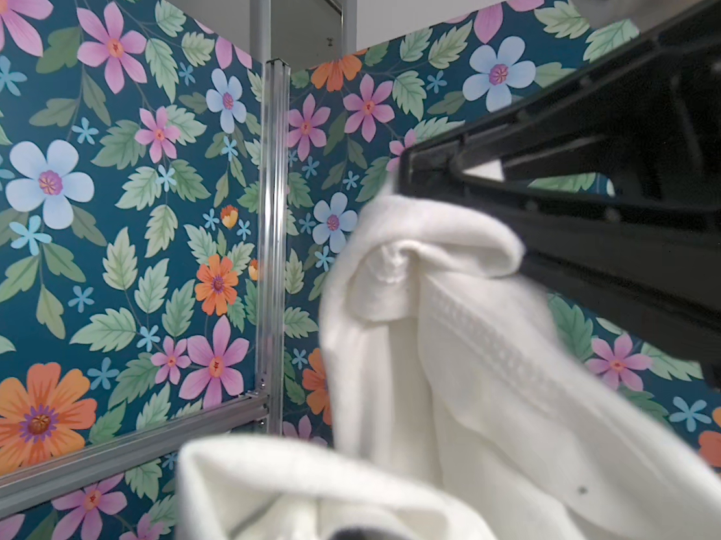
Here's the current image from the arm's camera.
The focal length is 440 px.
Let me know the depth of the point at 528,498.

Close to 100 millimeters.

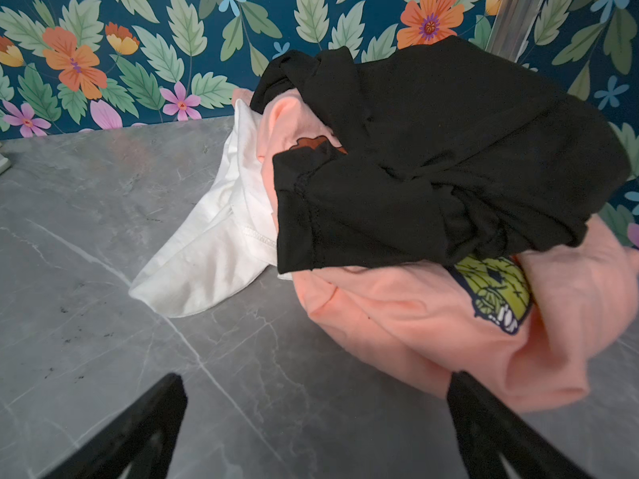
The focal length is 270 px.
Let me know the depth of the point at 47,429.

Close to 162 millimeters.

